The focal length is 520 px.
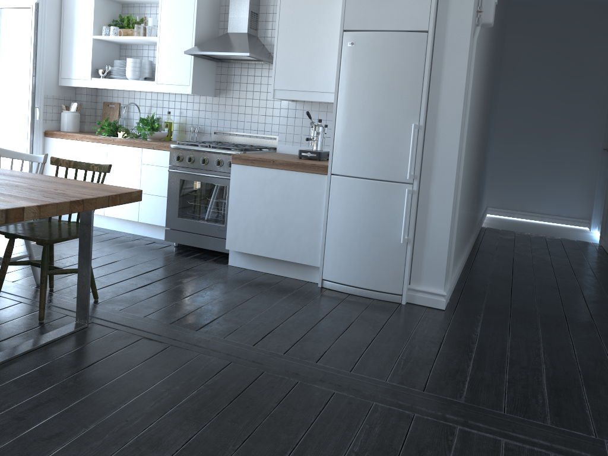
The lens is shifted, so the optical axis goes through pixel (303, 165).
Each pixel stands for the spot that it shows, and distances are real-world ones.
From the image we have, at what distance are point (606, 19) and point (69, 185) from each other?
729cm

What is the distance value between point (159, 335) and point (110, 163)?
254 cm

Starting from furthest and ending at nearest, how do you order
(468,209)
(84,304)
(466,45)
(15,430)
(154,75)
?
1. (154,75)
2. (468,209)
3. (466,45)
4. (84,304)
5. (15,430)

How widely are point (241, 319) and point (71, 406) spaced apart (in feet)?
3.72

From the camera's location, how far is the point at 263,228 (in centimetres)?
390

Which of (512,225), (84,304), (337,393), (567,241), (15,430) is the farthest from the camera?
(512,225)

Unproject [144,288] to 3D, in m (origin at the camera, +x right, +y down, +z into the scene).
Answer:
(-1.05, 0.80, 3.43)

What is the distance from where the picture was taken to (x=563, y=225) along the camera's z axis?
298 inches

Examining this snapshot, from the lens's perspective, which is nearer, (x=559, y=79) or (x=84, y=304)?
(x=84, y=304)

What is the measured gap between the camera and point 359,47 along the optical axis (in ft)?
11.6

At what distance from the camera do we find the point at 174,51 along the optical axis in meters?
4.67

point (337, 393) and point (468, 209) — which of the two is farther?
point (468, 209)

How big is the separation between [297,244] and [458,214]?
1152mm

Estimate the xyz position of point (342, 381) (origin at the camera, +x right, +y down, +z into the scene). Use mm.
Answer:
(174, 981, 2376)

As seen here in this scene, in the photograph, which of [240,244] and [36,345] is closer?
[36,345]

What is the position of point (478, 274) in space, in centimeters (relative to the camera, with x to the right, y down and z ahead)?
(148, 92, 443)

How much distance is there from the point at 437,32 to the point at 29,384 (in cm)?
295

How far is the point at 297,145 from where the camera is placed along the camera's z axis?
4516 mm

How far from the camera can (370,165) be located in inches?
139

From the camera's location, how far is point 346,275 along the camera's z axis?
3.64m

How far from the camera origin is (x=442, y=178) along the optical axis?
3.45m

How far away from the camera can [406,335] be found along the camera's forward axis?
298 centimetres

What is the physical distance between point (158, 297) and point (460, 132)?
2.19m
